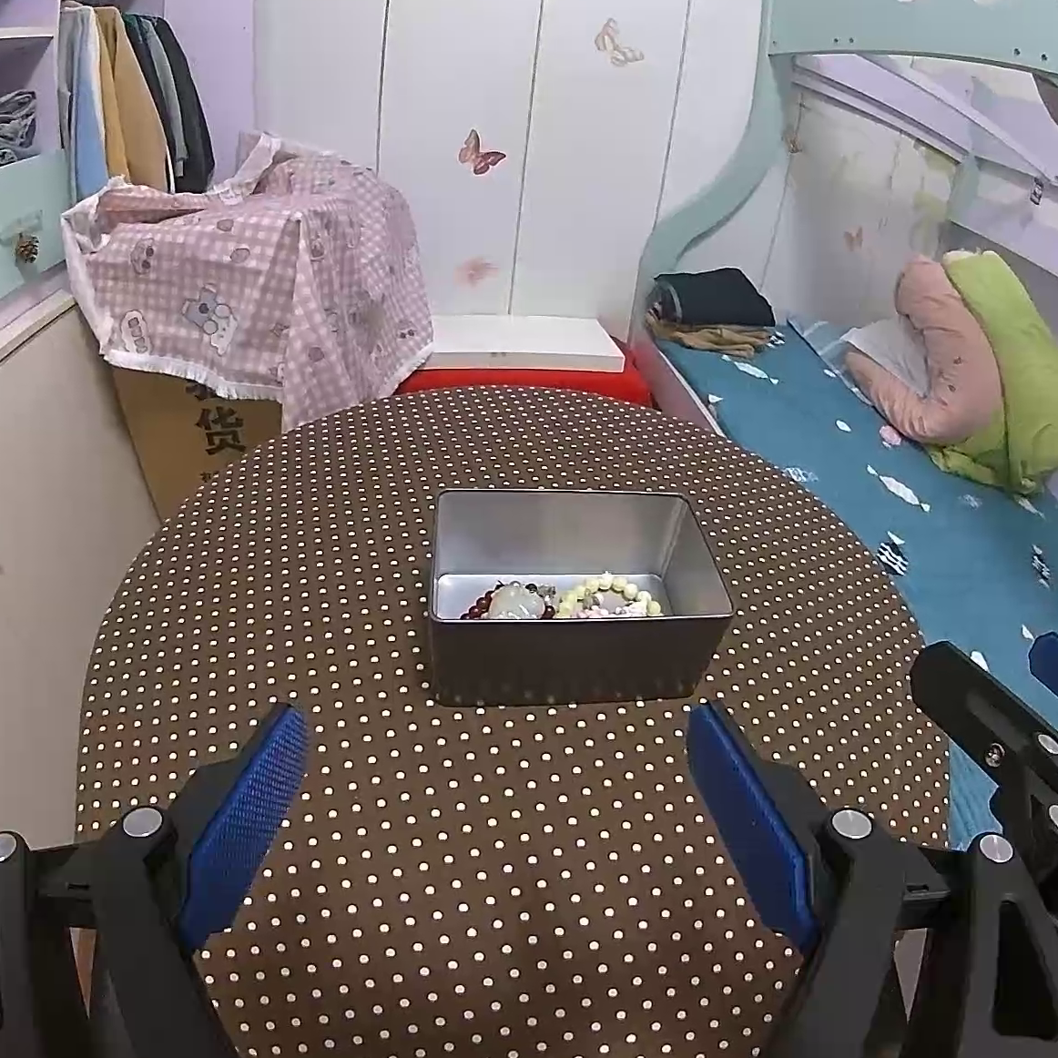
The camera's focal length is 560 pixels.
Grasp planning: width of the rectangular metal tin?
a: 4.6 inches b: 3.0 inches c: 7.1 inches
a: 4.6 inches
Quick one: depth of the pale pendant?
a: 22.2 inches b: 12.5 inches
b: 12.5 inches
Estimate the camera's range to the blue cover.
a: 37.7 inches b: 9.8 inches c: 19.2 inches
a: 37.7 inches
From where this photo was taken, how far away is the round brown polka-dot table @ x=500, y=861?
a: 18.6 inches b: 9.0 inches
b: 9.0 inches
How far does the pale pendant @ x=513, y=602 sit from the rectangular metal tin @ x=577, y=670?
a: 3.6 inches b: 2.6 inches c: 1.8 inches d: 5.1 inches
b: 2.6 inches
